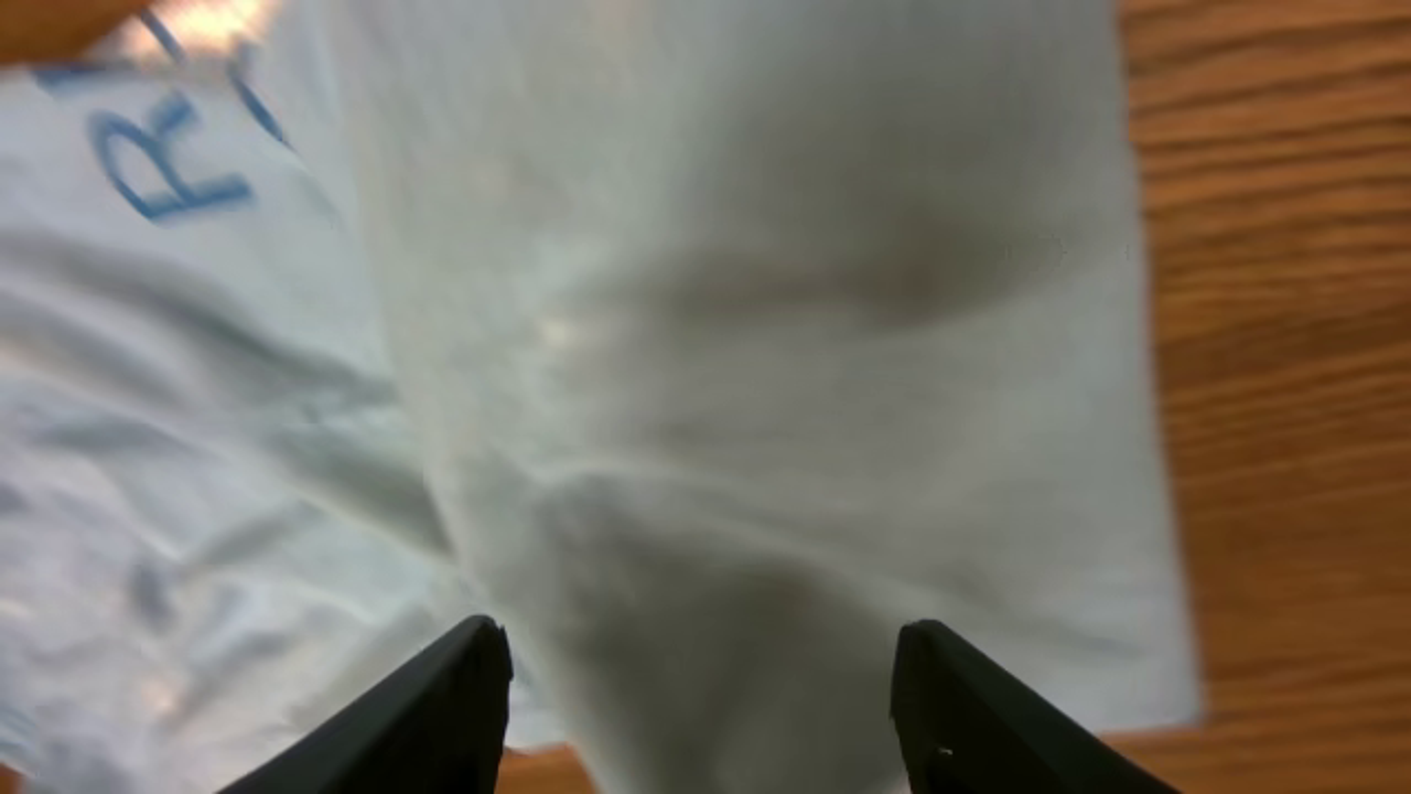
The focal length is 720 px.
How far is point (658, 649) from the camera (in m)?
0.199
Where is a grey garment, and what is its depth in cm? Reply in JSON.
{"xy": [752, 223], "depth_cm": 16.1}
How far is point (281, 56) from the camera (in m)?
0.172
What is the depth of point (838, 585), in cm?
18.5
